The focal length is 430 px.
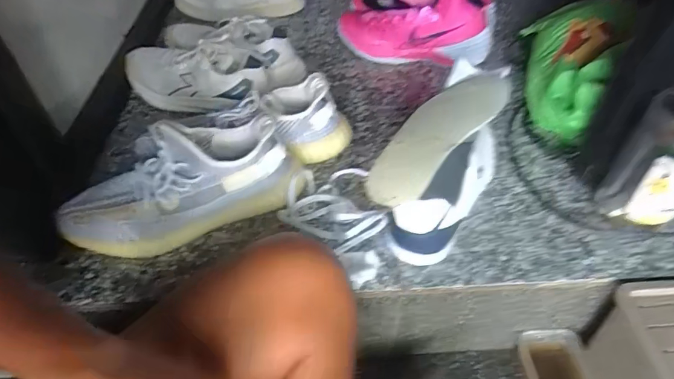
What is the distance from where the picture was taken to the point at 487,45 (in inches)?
32.04

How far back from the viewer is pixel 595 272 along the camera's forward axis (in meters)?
0.517

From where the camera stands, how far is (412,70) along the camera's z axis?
2.746ft

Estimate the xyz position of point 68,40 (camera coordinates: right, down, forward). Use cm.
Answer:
(-63.5, -35.3, 101.9)

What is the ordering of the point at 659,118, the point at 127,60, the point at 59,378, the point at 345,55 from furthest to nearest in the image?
the point at 345,55 > the point at 127,60 > the point at 659,118 > the point at 59,378

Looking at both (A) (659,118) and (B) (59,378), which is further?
(A) (659,118)

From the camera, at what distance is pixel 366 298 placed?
0.509m

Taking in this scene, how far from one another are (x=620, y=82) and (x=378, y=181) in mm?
361

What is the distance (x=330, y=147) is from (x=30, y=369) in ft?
1.416

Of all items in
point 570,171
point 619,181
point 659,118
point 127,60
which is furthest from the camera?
point 127,60

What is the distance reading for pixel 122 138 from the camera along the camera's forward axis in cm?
71.4

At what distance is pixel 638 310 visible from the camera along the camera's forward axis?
49.0 cm

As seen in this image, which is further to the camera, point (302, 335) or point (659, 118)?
point (659, 118)

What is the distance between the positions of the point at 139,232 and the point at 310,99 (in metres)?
0.275

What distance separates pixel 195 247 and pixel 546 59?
2.054 feet

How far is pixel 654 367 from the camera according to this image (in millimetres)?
460

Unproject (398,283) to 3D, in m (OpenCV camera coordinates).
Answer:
(0.073, 0.111, 0.509)

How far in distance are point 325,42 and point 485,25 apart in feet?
1.046

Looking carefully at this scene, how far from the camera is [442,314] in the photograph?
0.543 m

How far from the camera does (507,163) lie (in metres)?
0.650

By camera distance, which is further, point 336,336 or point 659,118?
point 659,118

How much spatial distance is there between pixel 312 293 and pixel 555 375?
1.375ft

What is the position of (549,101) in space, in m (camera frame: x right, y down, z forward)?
(0.311, -0.129, 0.631)
